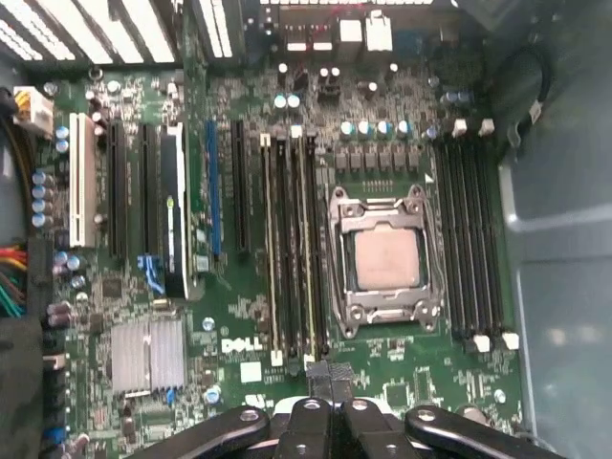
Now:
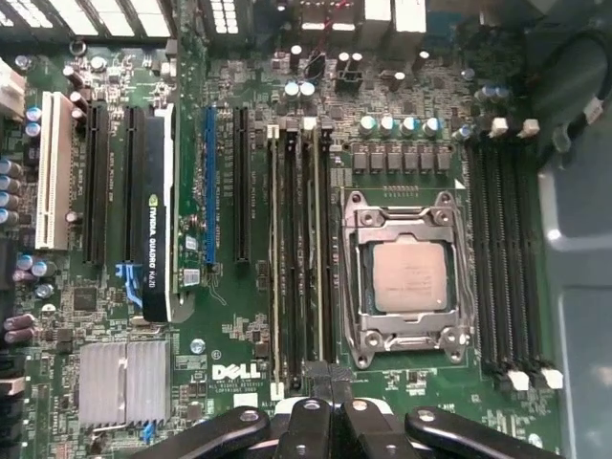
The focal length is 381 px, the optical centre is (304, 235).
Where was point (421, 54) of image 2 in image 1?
[391, 66]
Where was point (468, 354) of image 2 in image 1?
[440, 324]
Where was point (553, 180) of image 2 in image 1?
[510, 171]
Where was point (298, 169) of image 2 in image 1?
[288, 171]
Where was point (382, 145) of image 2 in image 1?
[360, 147]
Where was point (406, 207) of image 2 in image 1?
[383, 199]
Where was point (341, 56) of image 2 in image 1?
[322, 72]
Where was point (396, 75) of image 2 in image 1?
[370, 86]
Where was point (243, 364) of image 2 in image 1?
[247, 338]
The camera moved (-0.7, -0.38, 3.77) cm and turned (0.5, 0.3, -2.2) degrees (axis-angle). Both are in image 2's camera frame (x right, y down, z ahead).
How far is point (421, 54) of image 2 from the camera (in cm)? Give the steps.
In image 1: (391, 66)
Lens distortion: small
Without the rotation = (391, 66) rotated by (-0.5, -0.3, 2.2) degrees = (395, 74)
Shift in x = 395 - 421 = -26 px
Pixels from centre = 395 - 304 = 91 px
Depth = (focal length × move right - pixels from centre × move ahead) / shift = (381 × (-0.7) - 91 × 3.77) / (-26) = (-266.7 - 343.07) / (-26) = -609.77 / (-26) = 23.5 cm
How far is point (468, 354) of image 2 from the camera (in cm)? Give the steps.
In image 1: (440, 324)
Lens distortion: small
Without the rotation = (440, 324) rotated by (-0.5, -0.3, 2.2) degrees = (434, 332)
Shift in x = 434 - 468 = -34 px
Pixels from centre = 434 - 304 = 130 px
Depth = (focal length × move right - pixels from centre × move ahead) / shift = (381 × (-0.7) - 130 × 3.77) / (-34) = (-266.7 - 490.1) / (-34) = -756.8 / (-34) = 22.3 cm
